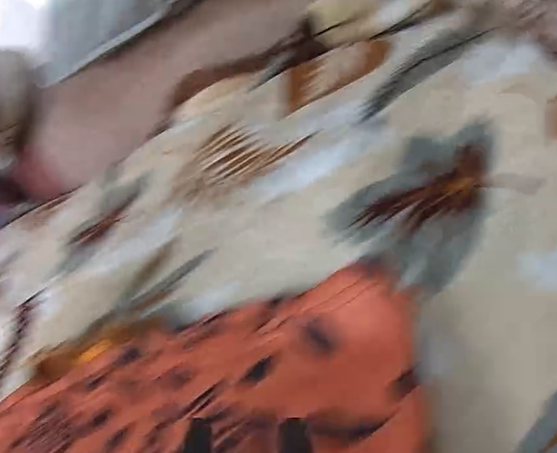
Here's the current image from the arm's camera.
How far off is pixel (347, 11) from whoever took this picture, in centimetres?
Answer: about 45.3 centimetres
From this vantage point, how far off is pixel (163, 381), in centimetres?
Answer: about 22.4 centimetres
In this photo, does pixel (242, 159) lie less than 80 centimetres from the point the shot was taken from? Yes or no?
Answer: yes
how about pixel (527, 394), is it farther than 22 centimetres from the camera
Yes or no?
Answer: no
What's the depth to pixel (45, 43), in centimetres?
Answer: about 42.4 centimetres
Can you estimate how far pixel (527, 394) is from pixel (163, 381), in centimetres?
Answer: about 20.6 centimetres
